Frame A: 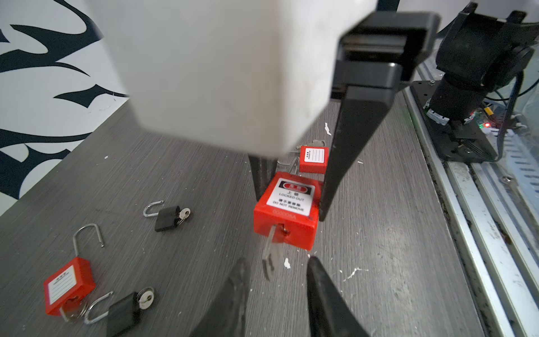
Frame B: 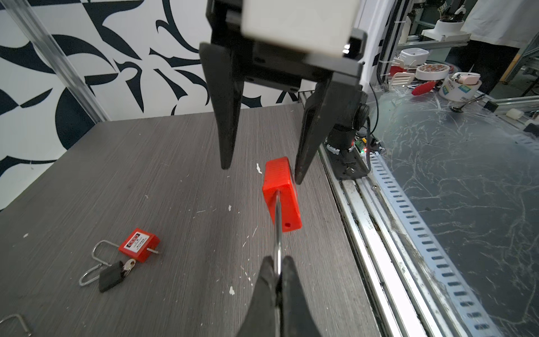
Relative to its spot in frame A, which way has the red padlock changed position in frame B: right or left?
left
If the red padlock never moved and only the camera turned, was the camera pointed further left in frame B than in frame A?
no
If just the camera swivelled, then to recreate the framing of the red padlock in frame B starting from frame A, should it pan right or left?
right
